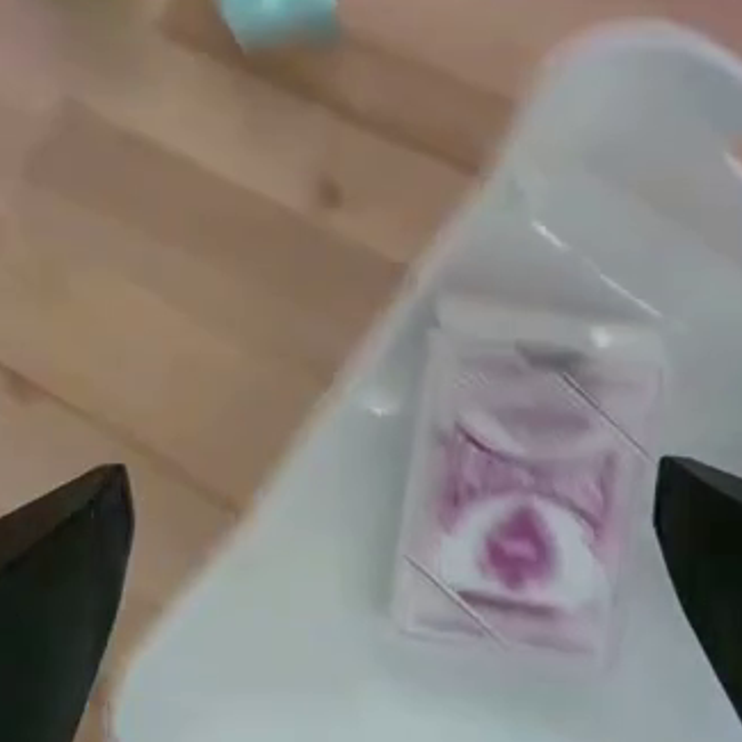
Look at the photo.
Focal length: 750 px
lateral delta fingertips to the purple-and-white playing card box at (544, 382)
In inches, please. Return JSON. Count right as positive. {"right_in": 1.8}
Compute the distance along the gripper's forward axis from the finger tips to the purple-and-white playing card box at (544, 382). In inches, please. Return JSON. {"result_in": 3.8}
